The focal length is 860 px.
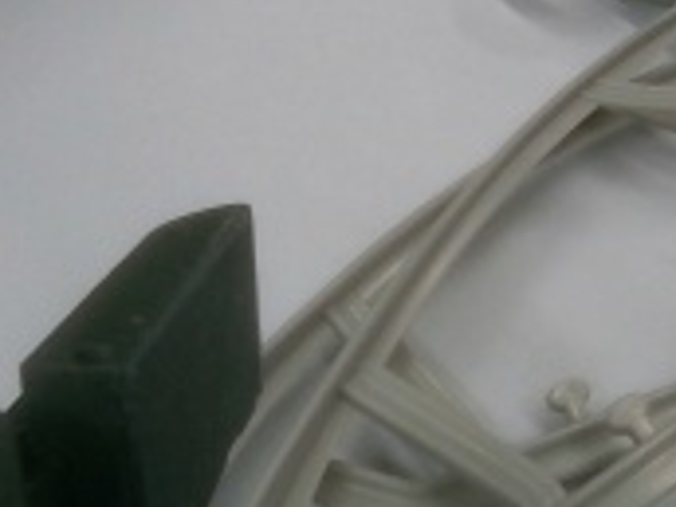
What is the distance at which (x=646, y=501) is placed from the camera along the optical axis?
0.165 m

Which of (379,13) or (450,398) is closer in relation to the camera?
(450,398)

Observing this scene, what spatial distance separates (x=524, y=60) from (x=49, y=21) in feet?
0.550

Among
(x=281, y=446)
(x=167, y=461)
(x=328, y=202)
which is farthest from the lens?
(x=328, y=202)

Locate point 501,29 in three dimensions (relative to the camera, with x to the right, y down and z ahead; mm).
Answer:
(54, -74, 275)

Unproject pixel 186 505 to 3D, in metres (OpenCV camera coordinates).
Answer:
(-0.013, 0.023, 0.081)

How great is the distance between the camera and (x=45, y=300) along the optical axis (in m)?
0.244

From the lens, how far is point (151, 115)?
0.912ft

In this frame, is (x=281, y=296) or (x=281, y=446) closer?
(x=281, y=446)

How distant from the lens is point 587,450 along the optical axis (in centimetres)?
19.0

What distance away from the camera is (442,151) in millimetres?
251

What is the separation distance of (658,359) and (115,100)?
0.186 metres

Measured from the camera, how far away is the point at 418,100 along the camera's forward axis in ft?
0.865

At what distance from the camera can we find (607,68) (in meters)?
0.229

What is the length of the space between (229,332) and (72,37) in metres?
0.242

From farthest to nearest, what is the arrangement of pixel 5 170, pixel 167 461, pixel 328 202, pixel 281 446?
pixel 5 170 → pixel 328 202 → pixel 281 446 → pixel 167 461

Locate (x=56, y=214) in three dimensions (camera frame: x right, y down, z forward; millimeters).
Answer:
(-80, -12, 261)

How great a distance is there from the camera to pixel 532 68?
0.263 m

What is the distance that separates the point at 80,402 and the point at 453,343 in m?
0.154

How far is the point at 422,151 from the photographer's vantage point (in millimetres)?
252

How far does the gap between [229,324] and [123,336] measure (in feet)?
0.066

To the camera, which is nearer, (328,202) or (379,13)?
(328,202)

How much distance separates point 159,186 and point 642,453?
15.8 centimetres
